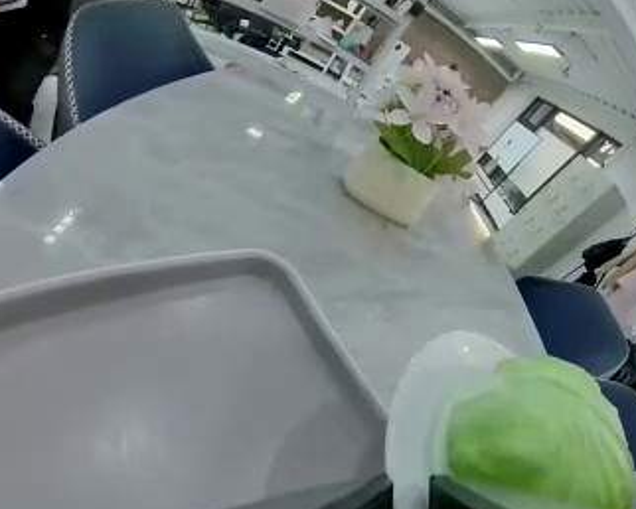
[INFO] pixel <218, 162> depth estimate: 1.1 ft
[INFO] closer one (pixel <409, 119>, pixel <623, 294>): pixel <409, 119>
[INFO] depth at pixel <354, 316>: 0.8 ft
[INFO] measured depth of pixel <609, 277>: 6.4 ft
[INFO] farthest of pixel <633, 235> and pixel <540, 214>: pixel <540, 214>
